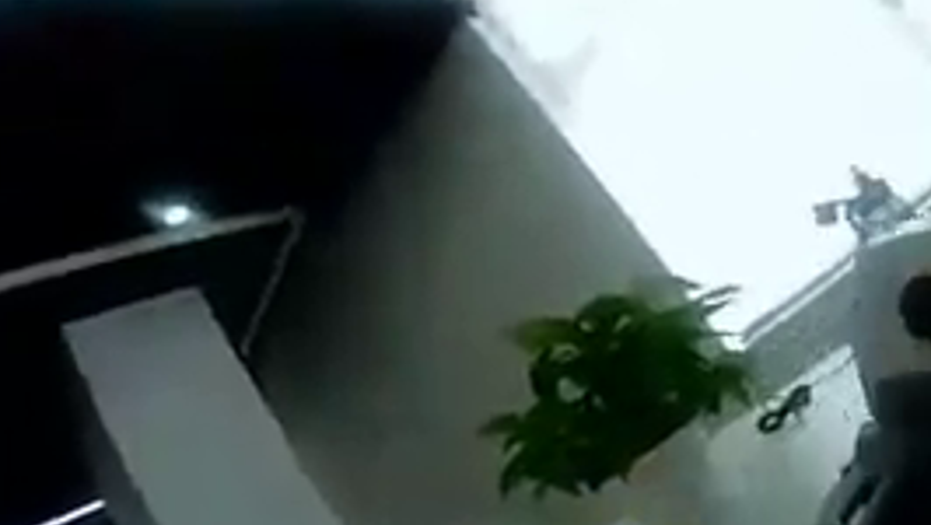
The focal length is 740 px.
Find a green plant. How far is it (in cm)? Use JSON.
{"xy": [624, 372], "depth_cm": 88.5}
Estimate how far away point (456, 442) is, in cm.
329.6
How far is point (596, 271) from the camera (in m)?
2.562
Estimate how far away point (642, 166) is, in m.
2.330
